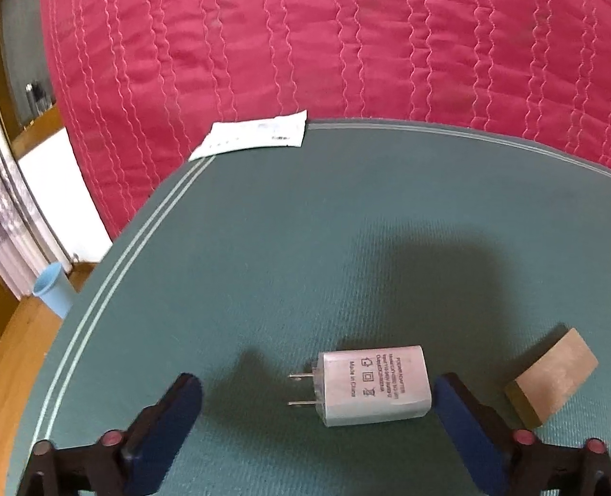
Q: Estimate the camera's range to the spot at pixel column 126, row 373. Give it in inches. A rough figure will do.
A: 6 in.
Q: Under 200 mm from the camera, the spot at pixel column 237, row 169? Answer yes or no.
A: No.
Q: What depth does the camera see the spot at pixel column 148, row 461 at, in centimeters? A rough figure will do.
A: 6 cm.
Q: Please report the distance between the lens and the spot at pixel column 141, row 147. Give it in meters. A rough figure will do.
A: 0.50 m.
